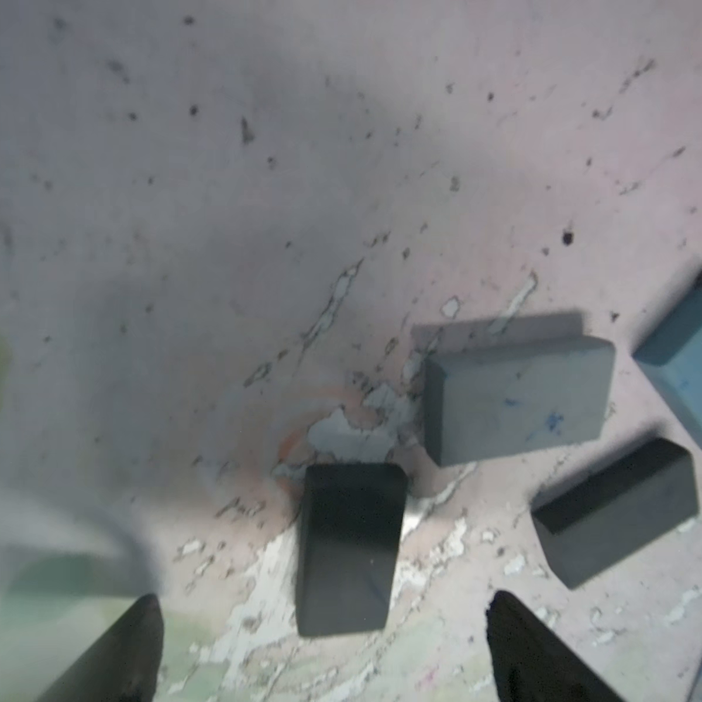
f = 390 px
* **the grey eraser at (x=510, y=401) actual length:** 1.8 inches
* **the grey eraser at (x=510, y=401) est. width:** 1.0 inches
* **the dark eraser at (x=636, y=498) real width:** 0.9 inches
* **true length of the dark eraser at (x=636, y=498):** 1.8 inches
